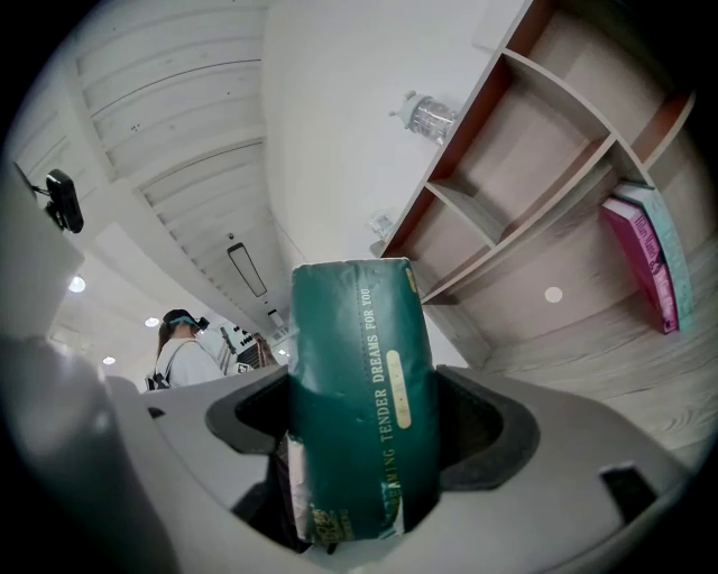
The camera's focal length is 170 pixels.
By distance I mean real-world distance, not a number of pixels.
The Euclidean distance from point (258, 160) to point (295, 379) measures 194 cm.
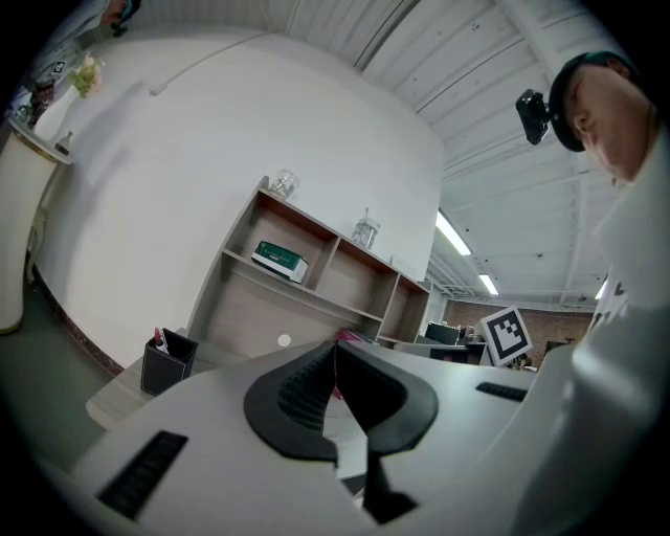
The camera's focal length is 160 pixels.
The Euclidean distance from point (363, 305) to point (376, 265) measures 19 cm.
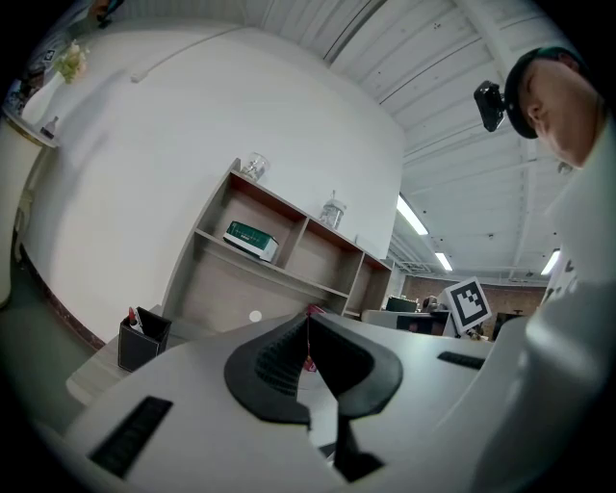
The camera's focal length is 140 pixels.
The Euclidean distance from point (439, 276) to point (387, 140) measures 490 cm.
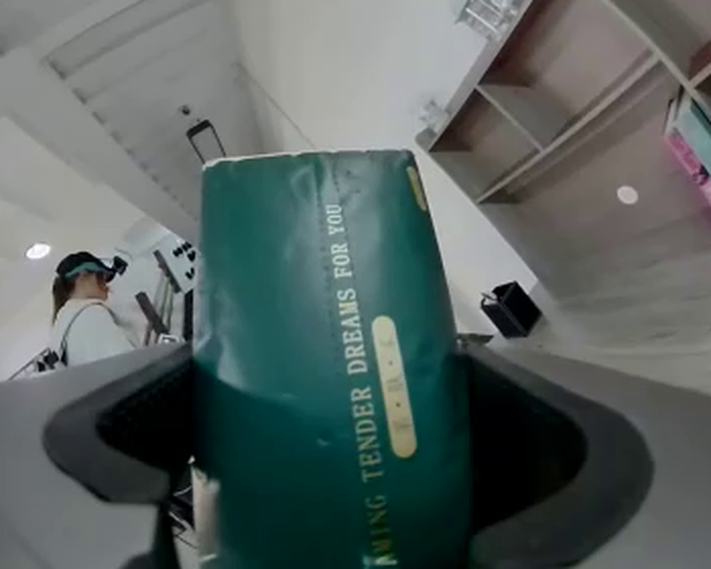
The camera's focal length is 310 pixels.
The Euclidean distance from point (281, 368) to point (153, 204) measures 294 cm.
